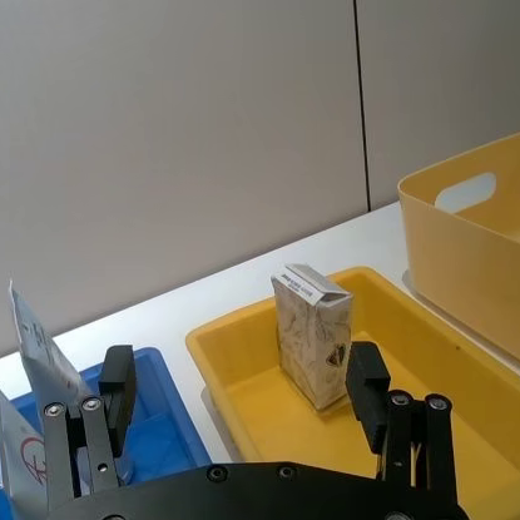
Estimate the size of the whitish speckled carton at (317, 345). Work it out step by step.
Real span ~ 12.2 cm
Edge pixels: (308, 266), (325, 407)
Span in pixels = sqrt((325 - 308)**2 + (407 - 266)**2) = 142 px
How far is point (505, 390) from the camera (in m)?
0.338
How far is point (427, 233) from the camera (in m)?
0.460
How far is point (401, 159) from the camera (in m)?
0.711
